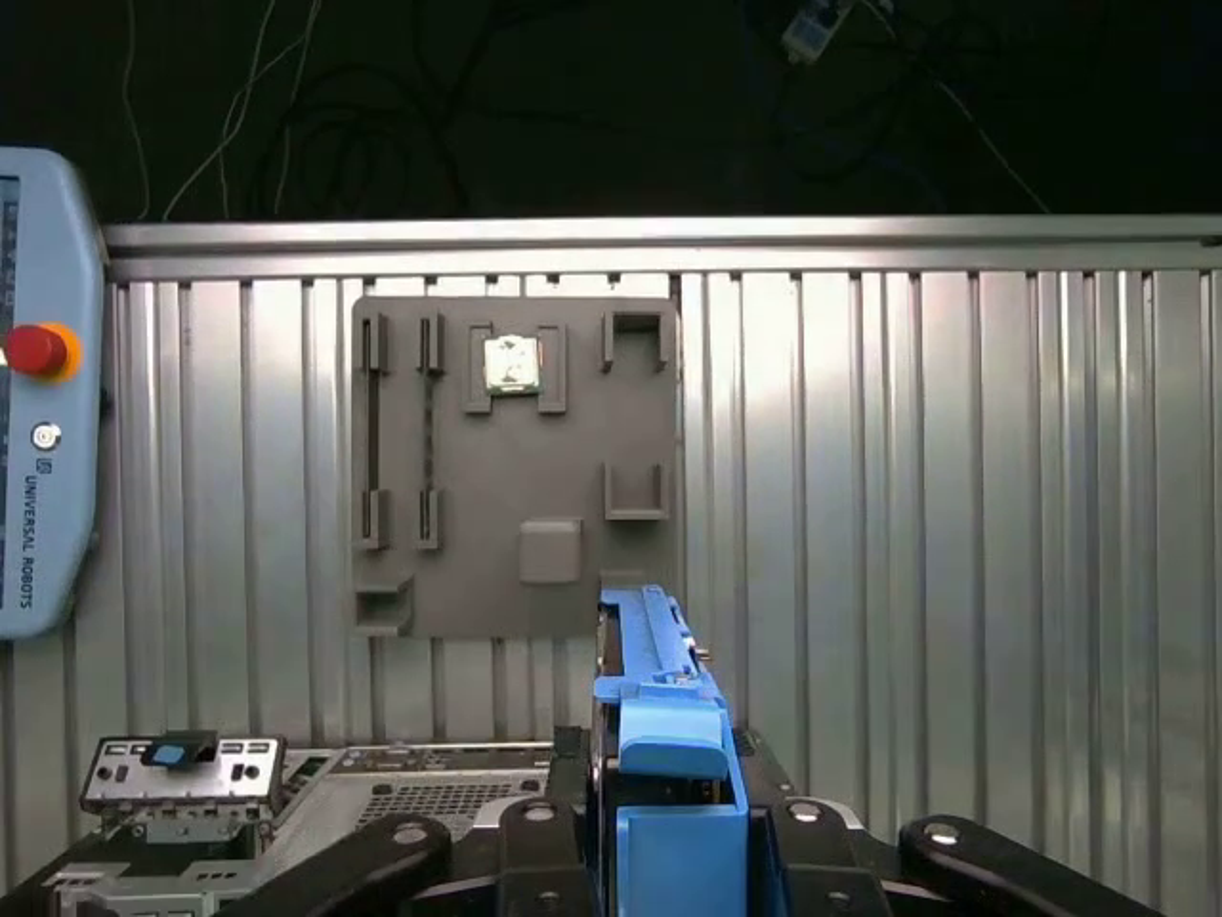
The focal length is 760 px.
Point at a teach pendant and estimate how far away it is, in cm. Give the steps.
Location: (39, 383)
Opposite edges: (52, 151), (52, 627)
Size in pixels = 627 − 151 = 476 px
True size ≈ 28.8 cm
Distance from the camera = focal length × true size ÷ size in pixels = 760 × 28.8 ÷ 476 = 46.0 cm
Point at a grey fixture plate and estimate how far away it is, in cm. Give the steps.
Location: (518, 459)
Opposite edges: (509, 299), (519, 637)
Size in pixels = √((519 − 509)² + (637 − 299)²) = 338 px
True size ≈ 21.7 cm
Distance from the camera = focal length × true size ÷ size in pixels = 760 × 21.7 ÷ 338 = 48.8 cm
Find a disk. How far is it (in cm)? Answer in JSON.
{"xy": [652, 688], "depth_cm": 13.8}
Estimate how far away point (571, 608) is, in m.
0.489
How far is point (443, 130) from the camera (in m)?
1.321
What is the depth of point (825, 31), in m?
1.330
